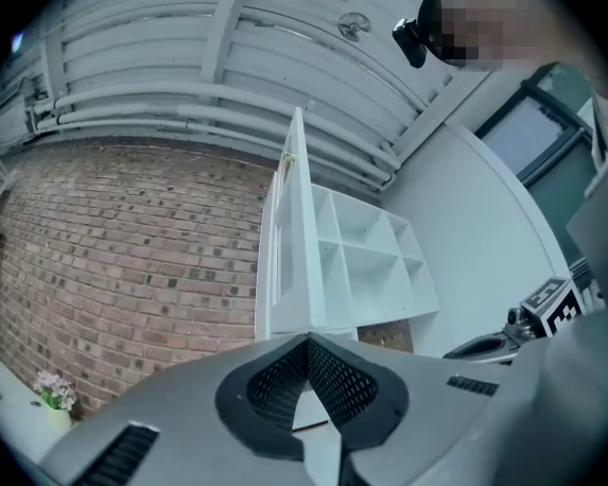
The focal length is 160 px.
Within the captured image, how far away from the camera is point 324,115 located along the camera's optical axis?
1.272 meters

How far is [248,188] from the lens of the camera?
3.302 ft

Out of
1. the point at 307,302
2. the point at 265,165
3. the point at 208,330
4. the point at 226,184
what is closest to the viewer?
the point at 307,302

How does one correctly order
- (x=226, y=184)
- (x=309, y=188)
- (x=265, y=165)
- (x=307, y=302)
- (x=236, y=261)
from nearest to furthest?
(x=307, y=302)
(x=309, y=188)
(x=236, y=261)
(x=226, y=184)
(x=265, y=165)

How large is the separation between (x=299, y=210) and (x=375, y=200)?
1732 millimetres

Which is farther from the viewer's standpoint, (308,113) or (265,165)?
(265,165)

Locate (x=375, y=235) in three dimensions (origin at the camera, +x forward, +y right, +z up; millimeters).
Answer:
(981, 458, 55)

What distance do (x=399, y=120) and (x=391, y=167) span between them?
1.662ft

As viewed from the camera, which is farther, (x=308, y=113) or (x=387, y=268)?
(x=308, y=113)

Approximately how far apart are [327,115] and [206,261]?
1554 mm

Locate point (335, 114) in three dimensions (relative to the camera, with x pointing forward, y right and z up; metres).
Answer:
(1.264, 0.285, 1.207)

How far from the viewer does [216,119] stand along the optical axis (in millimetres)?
906

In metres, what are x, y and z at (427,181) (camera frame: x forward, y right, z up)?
(1.222, 1.132, 0.585)

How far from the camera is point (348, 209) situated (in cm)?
92.3

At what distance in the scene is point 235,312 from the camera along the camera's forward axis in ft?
2.060

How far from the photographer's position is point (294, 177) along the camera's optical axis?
0.945 ft

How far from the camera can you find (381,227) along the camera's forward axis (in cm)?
94.5

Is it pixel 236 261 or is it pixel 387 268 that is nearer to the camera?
pixel 236 261

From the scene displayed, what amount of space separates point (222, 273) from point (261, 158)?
3.253 feet

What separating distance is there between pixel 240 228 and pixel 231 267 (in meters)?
0.229

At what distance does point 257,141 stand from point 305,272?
4.176 ft

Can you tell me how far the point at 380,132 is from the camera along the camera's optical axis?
139.6 centimetres

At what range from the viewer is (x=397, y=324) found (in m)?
0.955
